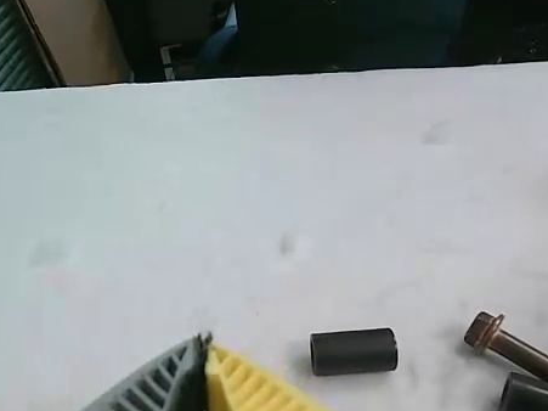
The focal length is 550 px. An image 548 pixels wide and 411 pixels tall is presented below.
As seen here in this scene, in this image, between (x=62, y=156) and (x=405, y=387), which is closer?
(x=405, y=387)

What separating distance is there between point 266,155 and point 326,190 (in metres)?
0.058

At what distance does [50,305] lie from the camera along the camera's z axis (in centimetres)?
29.9

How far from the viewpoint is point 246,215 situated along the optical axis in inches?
13.42

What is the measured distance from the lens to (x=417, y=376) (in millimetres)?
246

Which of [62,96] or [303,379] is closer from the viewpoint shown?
[303,379]

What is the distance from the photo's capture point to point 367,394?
241 millimetres

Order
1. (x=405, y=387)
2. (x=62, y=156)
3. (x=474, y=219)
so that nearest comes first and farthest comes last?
(x=405, y=387) < (x=474, y=219) < (x=62, y=156)

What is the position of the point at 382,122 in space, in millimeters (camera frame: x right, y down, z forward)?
(78, -60, 408)

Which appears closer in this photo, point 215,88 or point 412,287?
point 412,287

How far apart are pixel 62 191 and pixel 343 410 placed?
0.250 metres

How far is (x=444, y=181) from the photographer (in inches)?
13.71

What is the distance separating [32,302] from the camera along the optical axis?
0.302m

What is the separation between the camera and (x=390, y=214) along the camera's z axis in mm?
329

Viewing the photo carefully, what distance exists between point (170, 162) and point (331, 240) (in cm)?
14.1

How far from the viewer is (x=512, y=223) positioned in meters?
0.315

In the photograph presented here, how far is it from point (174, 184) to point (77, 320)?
4.75 inches

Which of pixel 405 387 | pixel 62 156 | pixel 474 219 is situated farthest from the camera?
pixel 62 156

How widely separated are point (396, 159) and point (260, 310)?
15.0 centimetres

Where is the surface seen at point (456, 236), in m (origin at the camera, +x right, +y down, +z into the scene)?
(0.101, 0.017, 0.310)

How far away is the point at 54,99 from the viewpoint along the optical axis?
0.490m

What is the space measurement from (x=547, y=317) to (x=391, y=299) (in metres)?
0.071

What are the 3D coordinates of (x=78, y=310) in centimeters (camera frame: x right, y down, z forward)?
(-10.8, 5.8, 29.4)
